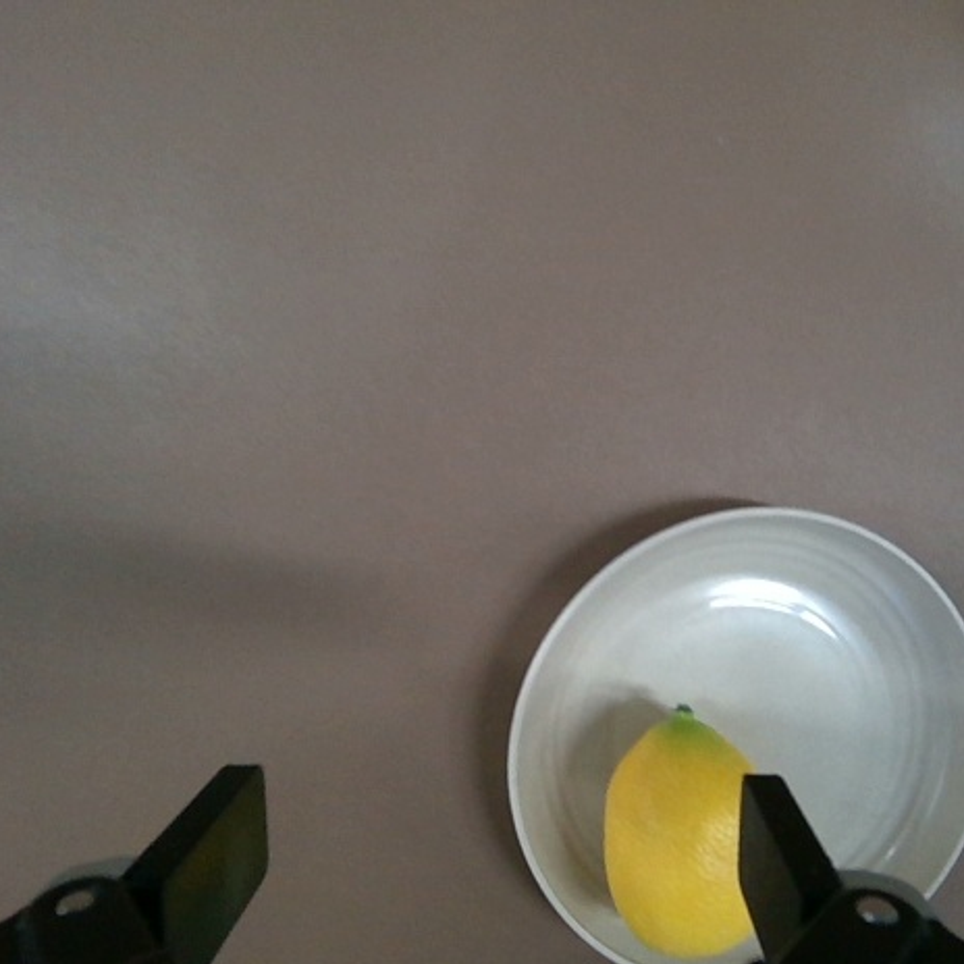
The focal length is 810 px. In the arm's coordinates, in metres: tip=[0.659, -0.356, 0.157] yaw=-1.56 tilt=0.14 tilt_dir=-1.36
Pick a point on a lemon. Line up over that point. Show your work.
Lemon: pixel (676, 788)
Going straight down, the gripper lands at: (477, 640)
Gap right in the picture ~ 0.068 m
Gap up in the picture ~ -0.046 m
Picture right, in the arm's axes = (cos(yaw), sin(yaw)) = (cos(-1.56), sin(-1.56)) = (0.011, -1.000)
Picture up, in the arm's axes = (-sin(yaw), cos(yaw)) = (1.000, 0.011)
Move = gap right * picture right + gap up * picture up = 0.068 * (0.011, -1.000) + (-0.046) * (1.000, 0.011) = (-0.045, -0.069) m
Goal = tip + move = (0.659, -0.356) + (-0.045, -0.069) = (0.614, -0.425) m
Length of the move = sqrt((-0.045)**2 + (-0.069)**2) = 0.082 m
Lined up before moving (within 0.02 m)? 0.082 >= 0.02, so no
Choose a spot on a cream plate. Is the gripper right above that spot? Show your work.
Cream plate: pixel (786, 622)
Going straight down, the gripper lands at: (477, 640)
Gap right in the picture ~ 0.126 m
Gap up in the picture ~ 0.003 m
Picture right, in the arm's axes = (cos(yaw), sin(yaw)) = (cos(-1.56), sin(-1.56)) = (0.011, -1.000)
Picture up, in the arm's axes = (-sin(yaw), cos(yaw)) = (1.000, 0.011)
Move = gap right * picture right + gap up * picture up = 0.126 * (0.011, -1.000) + 0.003 * (1.000, 0.011) = (0.004, -0.126) m
Goal = tip + move = (0.659, -0.356) + (0.004, -0.126) = (0.663, -0.482) m
Length of the move = sqrt(0.004**2 + (-0.126)**2) = 0.126 m
Lined up (within 0.02 m)? 0.126 >= 0.02, so no
